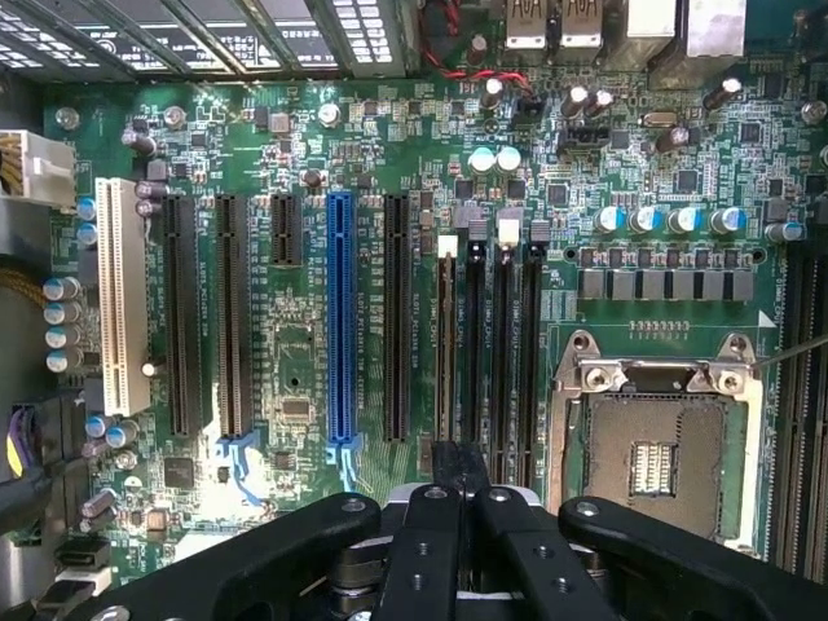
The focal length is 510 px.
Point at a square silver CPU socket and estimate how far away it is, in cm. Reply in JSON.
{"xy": [660, 446], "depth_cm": 18.7}
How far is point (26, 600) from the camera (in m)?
0.197
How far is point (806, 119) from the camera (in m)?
0.176
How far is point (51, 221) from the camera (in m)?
0.192
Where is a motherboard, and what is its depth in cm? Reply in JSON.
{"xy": [299, 364], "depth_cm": 19.3}
